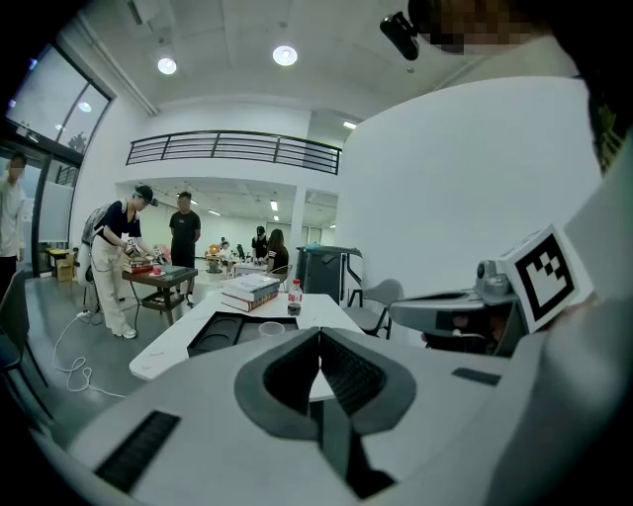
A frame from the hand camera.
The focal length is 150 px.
Question: The surface at x=321, y=389 is it farther from camera than the cup at x=270, y=329?
(A) Yes
(B) No
Answer: B

Question: how far is it the cup at x=270, y=329 to the surface at x=318, y=130
(A) 5.35m
(B) 3.48m
Answer: A

Question: Is the surface at x=286, y=250 nearer the camera than the surface at x=207, y=148 is?
(A) No
(B) Yes
Answer: B

Question: closest to cam between the surface at x=335, y=169 and the surface at x=318, y=130?
(A) the surface at x=318, y=130
(B) the surface at x=335, y=169
Answer: B

Question: Estimate how far from the lens the surface at x=237, y=139 is.
(A) 11.52m
(B) 2.84m
(C) 23.23m
(D) 5.72m
Answer: B

Question: Estimate how far from the lens the surface at x=352, y=271 is.
(A) 3.66m
(B) 1.73m
Answer: B

